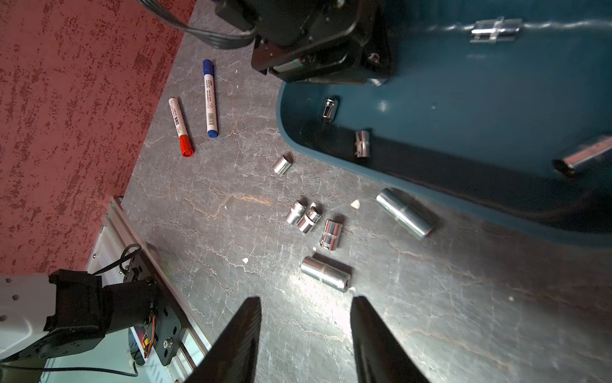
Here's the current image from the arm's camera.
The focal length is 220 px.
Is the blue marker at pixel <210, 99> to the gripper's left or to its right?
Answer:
Left.
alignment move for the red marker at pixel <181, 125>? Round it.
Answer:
Left by 23 centimeters, up by 1 centimeter.
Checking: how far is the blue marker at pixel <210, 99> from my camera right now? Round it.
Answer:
36 centimeters.
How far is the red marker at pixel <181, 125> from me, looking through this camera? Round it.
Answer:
40 centimeters.
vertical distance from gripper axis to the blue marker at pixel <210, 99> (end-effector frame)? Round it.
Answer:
Up by 5 centimeters.
